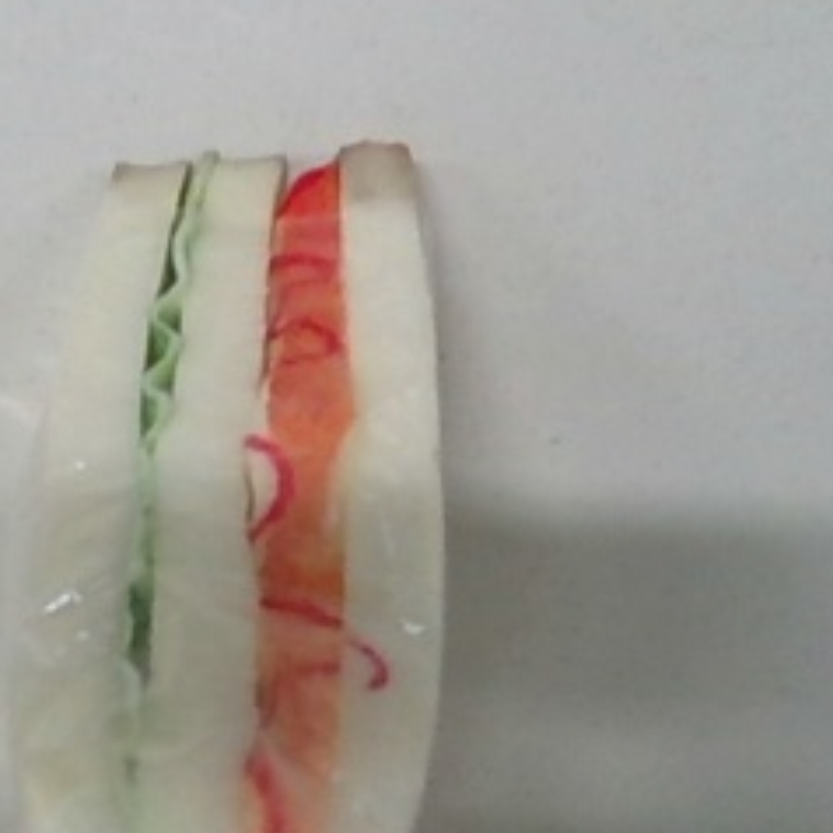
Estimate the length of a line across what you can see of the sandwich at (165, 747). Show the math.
Real size ~ 4.7 cm
Edges: (12, 747), (432, 747)
Size in the image = 432 - 12 = 420 px
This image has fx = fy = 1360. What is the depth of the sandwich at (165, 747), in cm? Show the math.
Distance = focal length * real size / size in the image = 1360 * 4.7 / 420 = 15.2 cm
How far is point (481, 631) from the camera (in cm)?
22.4
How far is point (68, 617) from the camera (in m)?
0.154
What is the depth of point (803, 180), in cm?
20.9
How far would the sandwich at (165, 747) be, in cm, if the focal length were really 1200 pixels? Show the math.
Distance = focal length * real size / size in the image = 1200 * 4.7 / 420 = 13.4 cm
